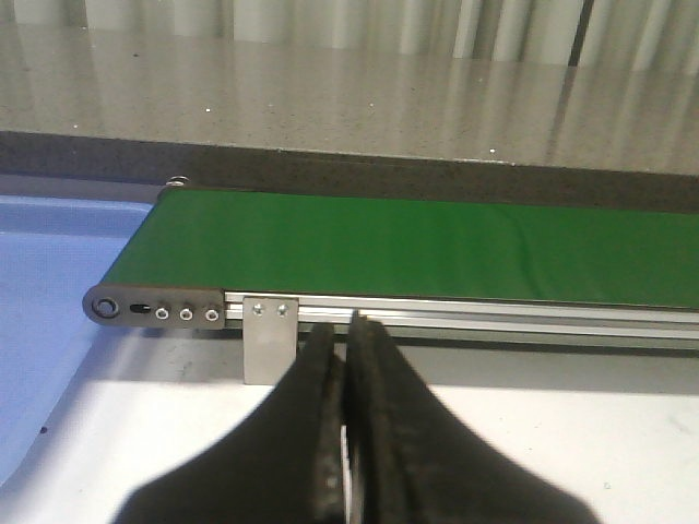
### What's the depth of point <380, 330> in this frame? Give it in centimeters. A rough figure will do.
Close to 11 centimeters.

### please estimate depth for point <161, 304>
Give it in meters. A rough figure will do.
Its depth is about 0.32 meters.

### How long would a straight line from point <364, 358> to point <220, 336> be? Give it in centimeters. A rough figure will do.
Roughly 31 centimeters in a straight line.

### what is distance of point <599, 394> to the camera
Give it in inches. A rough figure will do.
Point <599, 394> sits about 14 inches away.

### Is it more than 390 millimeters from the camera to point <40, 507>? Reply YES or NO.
NO

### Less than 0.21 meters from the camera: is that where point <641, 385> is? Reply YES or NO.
NO

